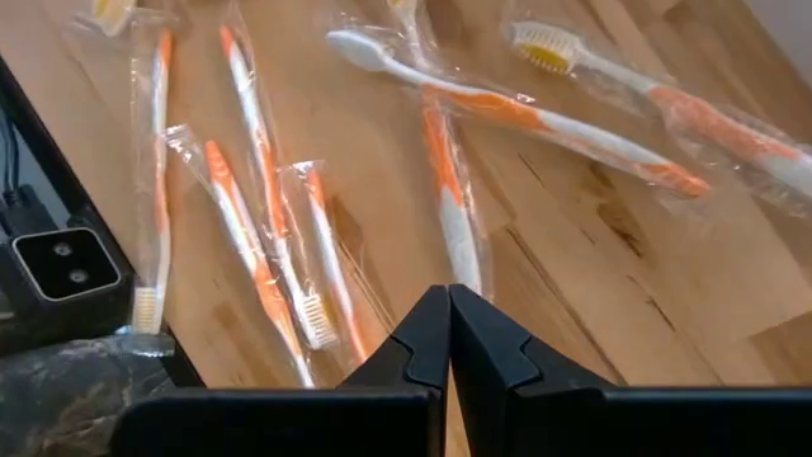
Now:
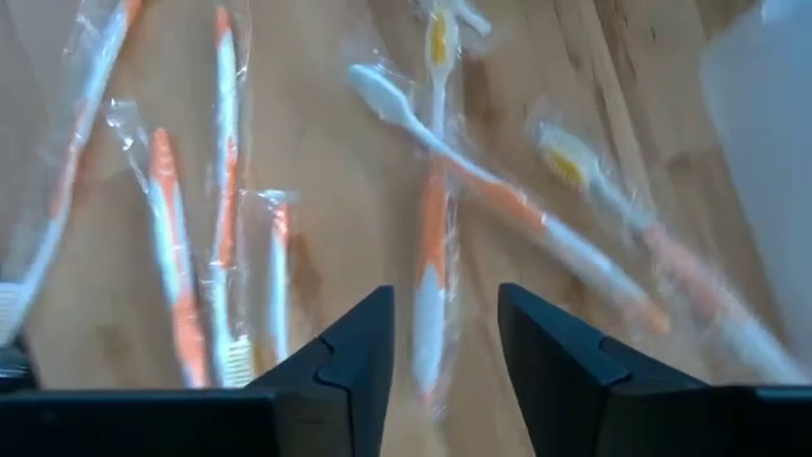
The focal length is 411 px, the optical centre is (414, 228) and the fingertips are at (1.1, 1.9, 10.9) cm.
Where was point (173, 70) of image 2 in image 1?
[205, 90]
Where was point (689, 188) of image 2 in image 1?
[697, 33]
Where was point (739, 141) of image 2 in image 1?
out of view
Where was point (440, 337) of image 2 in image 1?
[473, 248]
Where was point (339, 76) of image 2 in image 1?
[322, 47]
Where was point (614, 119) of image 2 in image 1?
out of view
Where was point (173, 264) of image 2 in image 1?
[245, 243]
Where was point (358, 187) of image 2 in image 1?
[370, 138]
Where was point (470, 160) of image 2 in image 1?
[452, 81]
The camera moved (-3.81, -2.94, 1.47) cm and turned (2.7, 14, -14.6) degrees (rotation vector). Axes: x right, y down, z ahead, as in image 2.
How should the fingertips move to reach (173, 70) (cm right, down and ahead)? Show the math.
Same point in image 1: (205, 90)
Lens distortion: small
With the camera's turn undone = (205, 90) rotated by (-2.7, -14, 14.6) degrees = (114, 22)
Disparity in x = 114 - 173 = -59 px
Pixels from centre = 114 - 414 = -300 px
Depth = (focal length * move right - pixels from centre * move ahead) / disparity = (411 * (-3.81) - (-300) * 1.47) / (-59) = (-1565.91 - (-441)) / (-59) = -1124.91 / (-59) = 19.1 cm
Right of the camera ≈ -11.3 cm
Down from the camera ≈ -7.5 cm
From the fingertips = (right, down, depth) - fingertips = (-11.3, -7.5, 19.1) - (1.1, 1.9, 10.9) = (-12.4, -9.4, 8.2) cm
Between the fingers? no
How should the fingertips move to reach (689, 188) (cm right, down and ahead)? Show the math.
Same point in image 1: (697, 33)
Lens distortion: small
With the camera's turn undone = (697, 33) rotated by (-2.7, -14, 14.6) degrees = (596, 134)
Disparity in x = 596 - 689 = -93 px
Pixels from centre = 596 - 414 = 182 px
Depth = (focal length * move right - pixels from centre * move ahead) / disparity = (411 * (-3.81) - 182 * 1.47) / (-93) = (-1565.91 - 267.54) / (-93) = -1833.45 / (-93) = 19.7 cm
Right of the camera ≈ 13.3 cm
Down from the camera ≈ -1.9 cm
From the fingertips = (right, down, depth) - fingertips = (13.3, -1.9, 19.7) - (1.1, 1.9, 10.9) = (12.2, -3.8, 8.8) cm
Between the fingers? no
